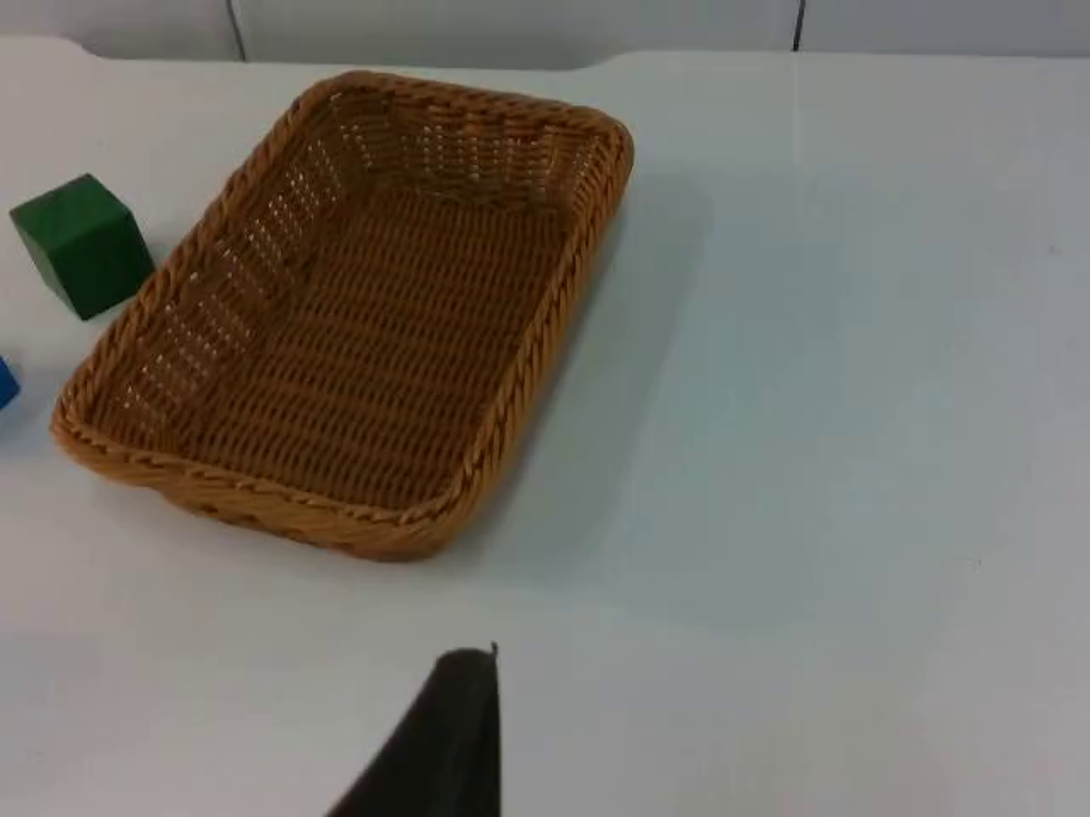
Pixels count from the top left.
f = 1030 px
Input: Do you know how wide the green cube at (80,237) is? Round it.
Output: The real width of the green cube at (80,237) is roughly 0.05 metres.
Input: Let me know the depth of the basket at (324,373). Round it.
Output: Relative to the camera, the basket at (324,373) sits at a depth of 0.53 metres.
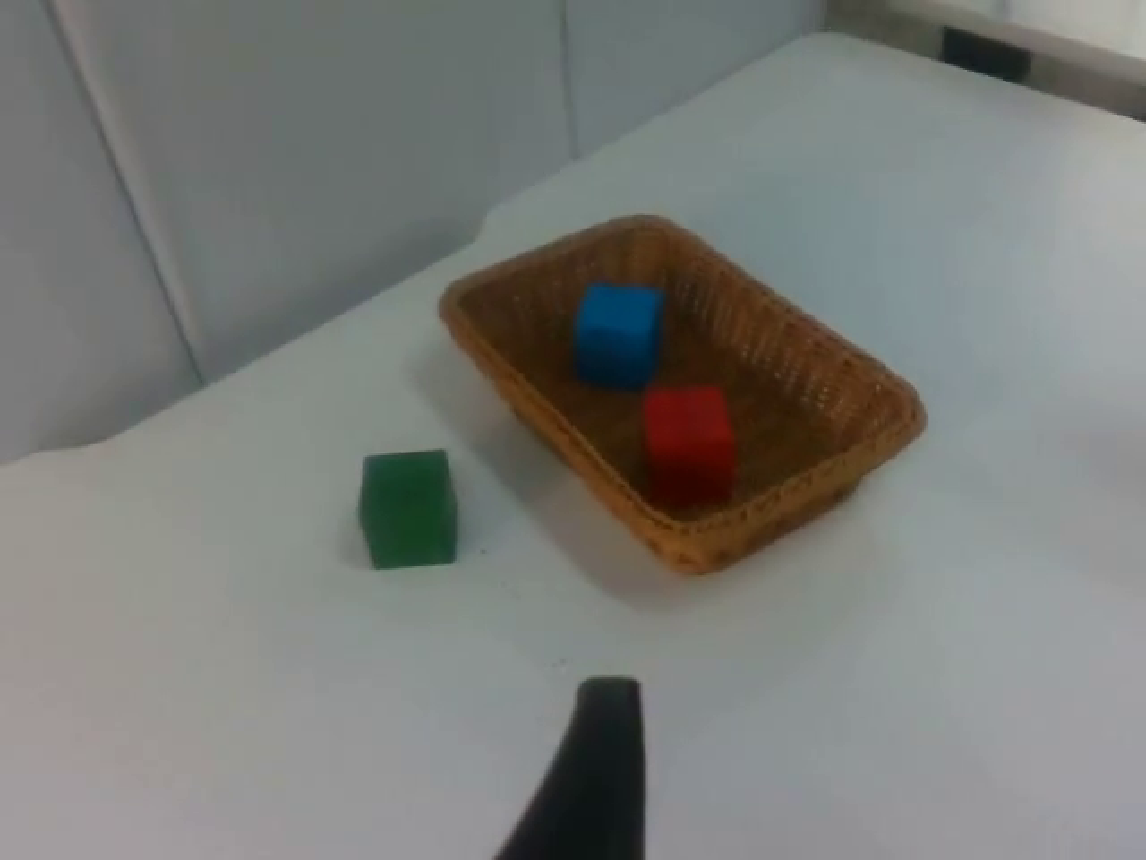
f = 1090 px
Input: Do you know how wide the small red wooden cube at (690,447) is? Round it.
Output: The real width of the small red wooden cube at (690,447) is roughly 0.05 metres.
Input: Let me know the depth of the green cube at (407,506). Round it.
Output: Relative to the camera, the green cube at (407,506) sits at a depth of 0.62 metres.
